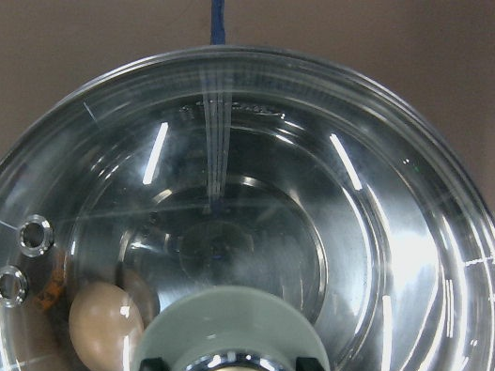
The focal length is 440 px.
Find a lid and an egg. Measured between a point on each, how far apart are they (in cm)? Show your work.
Lid: pixel (268, 171), depth: about 26.3 cm
Egg: pixel (105, 319), depth: about 24.8 cm
Difference in the image plane: about 12.8 cm
Depth difference = 26.3 - 24.8 = 1.5 cm
Straight-line distance = sqrt(difference in the image plane^2 + depth difference^2) = sqrt(12.8^2 + 1.5^2) = 12.9 cm
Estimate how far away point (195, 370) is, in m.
0.129
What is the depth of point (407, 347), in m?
0.227
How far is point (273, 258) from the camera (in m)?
0.284
